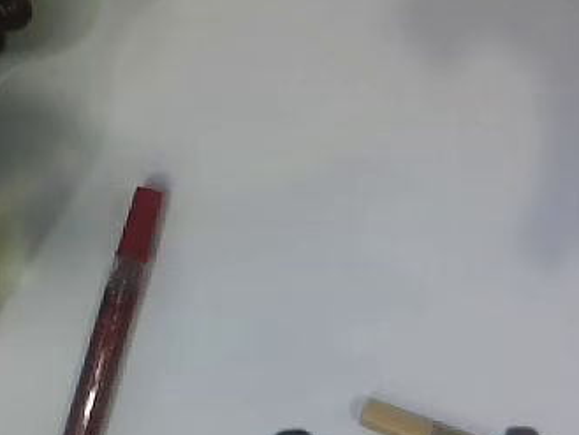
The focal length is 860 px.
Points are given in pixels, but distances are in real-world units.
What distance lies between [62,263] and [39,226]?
19 millimetres

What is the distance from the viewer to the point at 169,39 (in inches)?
16.10

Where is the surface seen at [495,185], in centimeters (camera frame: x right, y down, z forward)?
(9.6, -1.5, 39.7)

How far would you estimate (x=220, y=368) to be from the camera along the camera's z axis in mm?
394

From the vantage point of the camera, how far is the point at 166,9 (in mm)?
411

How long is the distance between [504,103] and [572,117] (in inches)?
1.31

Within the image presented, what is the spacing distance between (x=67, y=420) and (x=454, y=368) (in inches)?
6.78

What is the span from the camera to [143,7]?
41.1cm

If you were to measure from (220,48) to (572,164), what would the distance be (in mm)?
172

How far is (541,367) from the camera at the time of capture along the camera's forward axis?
388mm

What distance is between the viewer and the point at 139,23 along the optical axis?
1.346ft

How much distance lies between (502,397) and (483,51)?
16.2 centimetres

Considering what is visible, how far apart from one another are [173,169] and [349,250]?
88 mm

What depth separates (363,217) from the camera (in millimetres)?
398

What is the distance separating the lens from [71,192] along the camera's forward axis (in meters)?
0.40

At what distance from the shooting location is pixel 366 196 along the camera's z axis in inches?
15.70

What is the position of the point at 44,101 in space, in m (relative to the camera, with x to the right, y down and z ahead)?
(-0.108, -0.051, 0.408)

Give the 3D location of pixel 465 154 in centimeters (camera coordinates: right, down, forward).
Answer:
(8.2, -3.0, 39.9)
